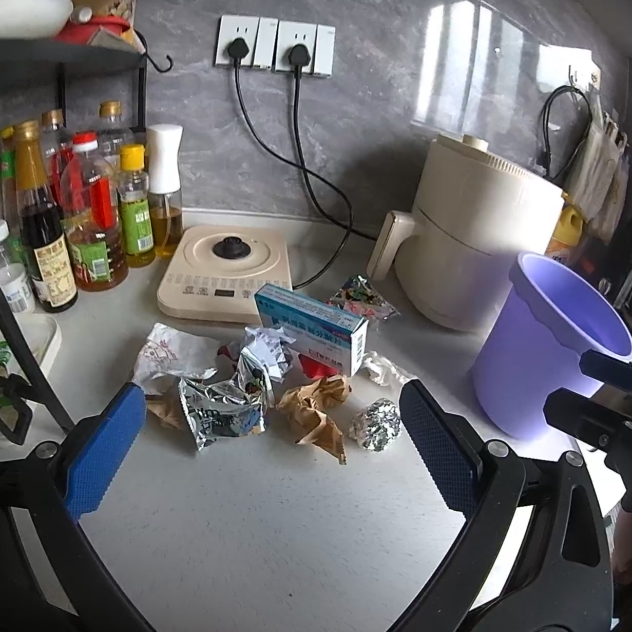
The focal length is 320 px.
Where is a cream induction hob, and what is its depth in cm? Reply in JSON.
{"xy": [228, 278], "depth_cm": 41.6}
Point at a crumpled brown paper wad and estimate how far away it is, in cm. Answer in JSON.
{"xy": [315, 411], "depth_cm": 25.5}
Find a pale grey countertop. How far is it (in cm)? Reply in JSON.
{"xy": [271, 521], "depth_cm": 20.3}
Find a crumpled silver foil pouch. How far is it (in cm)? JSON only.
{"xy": [223, 411], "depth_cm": 24.4}
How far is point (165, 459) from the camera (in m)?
0.237
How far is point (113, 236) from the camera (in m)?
0.385
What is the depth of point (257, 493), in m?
0.223
